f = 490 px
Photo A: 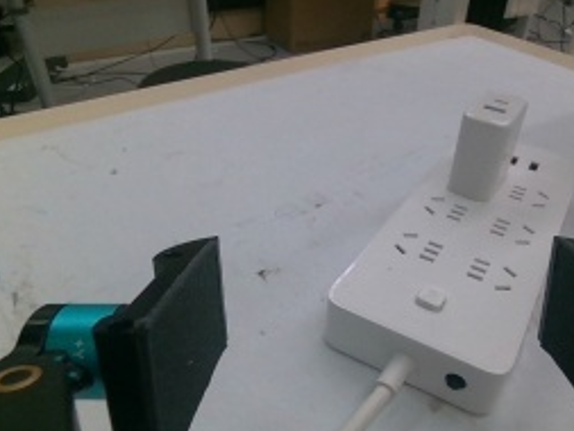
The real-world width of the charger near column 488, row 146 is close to 1.2 inches.
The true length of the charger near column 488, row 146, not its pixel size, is 2.5 inches.
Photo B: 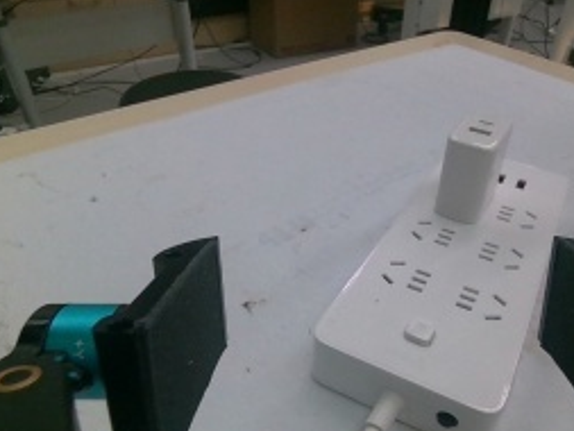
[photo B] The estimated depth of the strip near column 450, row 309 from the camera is 9.3 inches.
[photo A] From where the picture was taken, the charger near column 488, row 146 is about 10.7 inches away.
